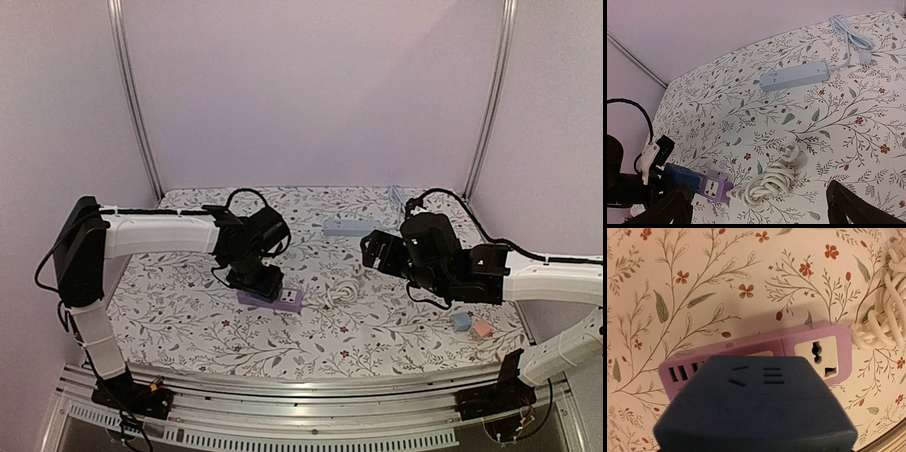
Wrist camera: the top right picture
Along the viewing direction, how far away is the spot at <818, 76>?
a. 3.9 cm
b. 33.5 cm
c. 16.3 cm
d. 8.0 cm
b
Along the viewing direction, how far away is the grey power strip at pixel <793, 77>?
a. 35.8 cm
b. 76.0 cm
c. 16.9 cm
a
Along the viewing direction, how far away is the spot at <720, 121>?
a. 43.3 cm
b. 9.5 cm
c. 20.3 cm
a
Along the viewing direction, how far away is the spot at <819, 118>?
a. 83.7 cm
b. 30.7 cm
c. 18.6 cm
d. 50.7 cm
b
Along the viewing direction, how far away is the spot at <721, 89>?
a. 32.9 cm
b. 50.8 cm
b
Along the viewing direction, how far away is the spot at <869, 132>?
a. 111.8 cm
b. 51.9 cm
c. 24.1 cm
c
